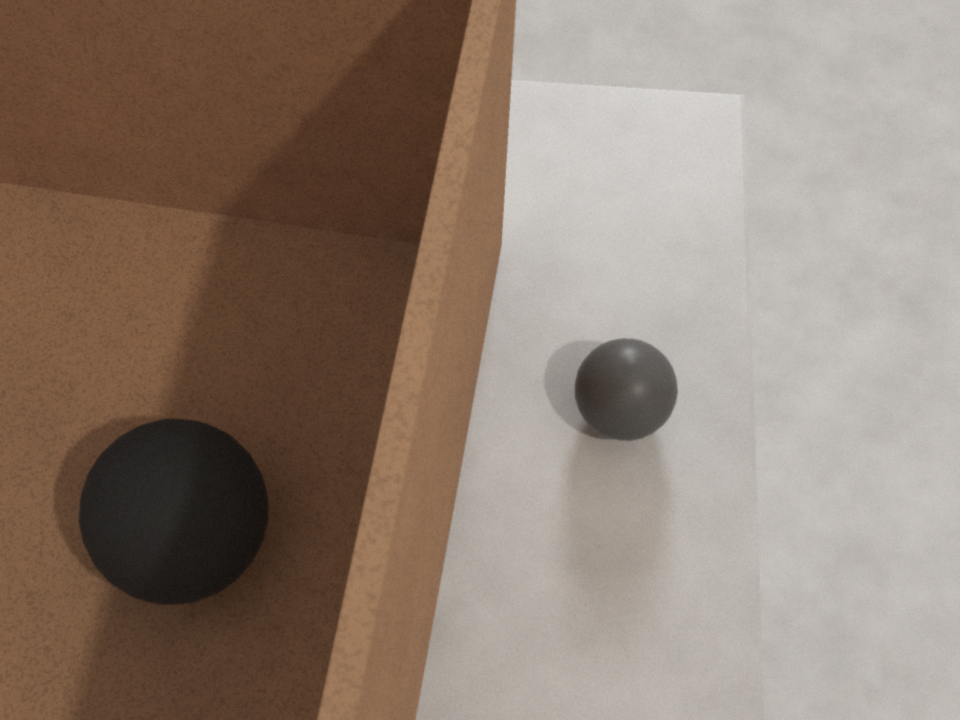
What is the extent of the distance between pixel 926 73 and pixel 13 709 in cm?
123.7

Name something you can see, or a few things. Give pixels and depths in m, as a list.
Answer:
- ball (626, 389): 0.416 m

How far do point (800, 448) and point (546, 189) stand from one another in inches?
29.78

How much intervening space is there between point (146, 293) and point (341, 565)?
126mm

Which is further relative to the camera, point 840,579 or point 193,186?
point 840,579

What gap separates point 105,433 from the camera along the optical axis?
0.44m

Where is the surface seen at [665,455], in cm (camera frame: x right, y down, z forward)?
(6.4, 3.3, 44.2)

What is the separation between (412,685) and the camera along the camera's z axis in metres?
0.36

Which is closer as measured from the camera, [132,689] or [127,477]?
[127,477]

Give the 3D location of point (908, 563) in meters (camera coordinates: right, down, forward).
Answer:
(0.377, 0.179, 1.134)

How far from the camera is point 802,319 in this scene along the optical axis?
1243 millimetres

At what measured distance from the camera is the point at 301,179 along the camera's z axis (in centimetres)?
44.9

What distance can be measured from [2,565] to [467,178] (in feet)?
0.73

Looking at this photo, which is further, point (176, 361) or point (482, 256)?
point (176, 361)

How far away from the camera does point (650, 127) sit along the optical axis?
504 millimetres

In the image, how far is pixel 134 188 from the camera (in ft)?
1.55

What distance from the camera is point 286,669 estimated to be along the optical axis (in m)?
0.40

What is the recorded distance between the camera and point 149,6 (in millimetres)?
380
